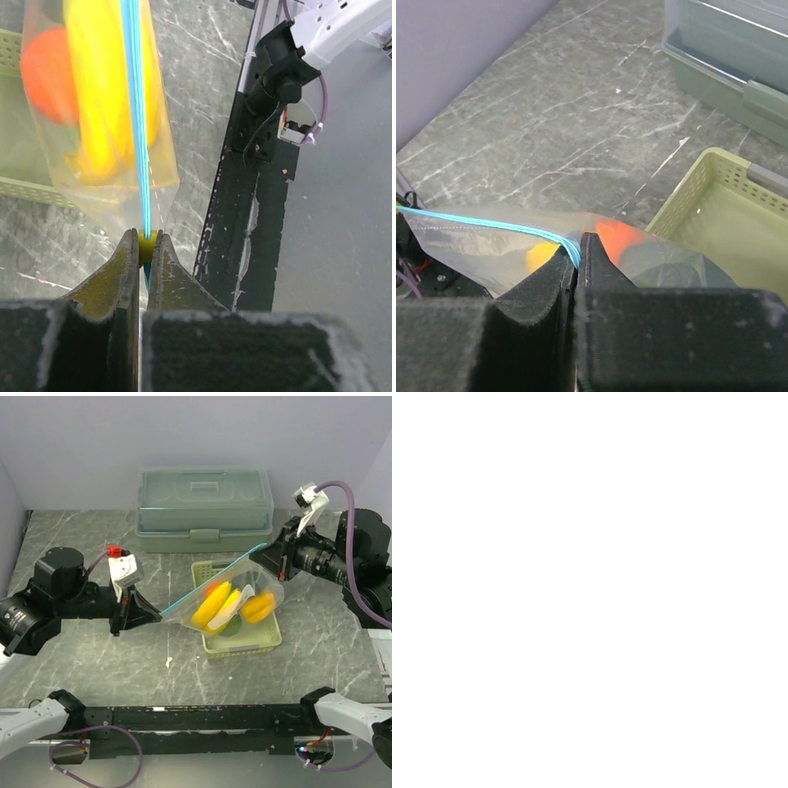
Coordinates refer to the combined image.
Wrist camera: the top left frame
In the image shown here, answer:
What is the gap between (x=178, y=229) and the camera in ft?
1.643

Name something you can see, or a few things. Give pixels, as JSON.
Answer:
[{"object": "orange ball", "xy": [49, 72]}]

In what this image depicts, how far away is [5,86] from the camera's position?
504mm

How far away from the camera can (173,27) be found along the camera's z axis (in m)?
0.634

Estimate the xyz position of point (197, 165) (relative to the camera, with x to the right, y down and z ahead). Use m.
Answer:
(0.001, -0.046, 0.545)

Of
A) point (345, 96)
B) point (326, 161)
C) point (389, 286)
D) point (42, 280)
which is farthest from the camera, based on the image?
point (345, 96)

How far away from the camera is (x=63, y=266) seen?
1.447 feet

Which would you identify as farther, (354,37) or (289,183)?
(289,183)

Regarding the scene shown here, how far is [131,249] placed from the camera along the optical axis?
118mm

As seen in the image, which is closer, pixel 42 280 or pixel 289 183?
pixel 42 280

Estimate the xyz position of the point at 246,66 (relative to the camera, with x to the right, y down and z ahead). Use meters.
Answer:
(0.089, -0.232, 0.642)

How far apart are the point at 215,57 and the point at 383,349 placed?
53.1 centimetres

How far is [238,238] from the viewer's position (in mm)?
518

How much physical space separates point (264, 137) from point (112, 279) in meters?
0.524

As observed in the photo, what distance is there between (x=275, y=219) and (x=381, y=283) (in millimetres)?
190

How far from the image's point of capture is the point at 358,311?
20.79 inches

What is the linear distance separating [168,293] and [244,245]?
0.443 m

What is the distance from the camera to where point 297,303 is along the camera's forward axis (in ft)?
1.661
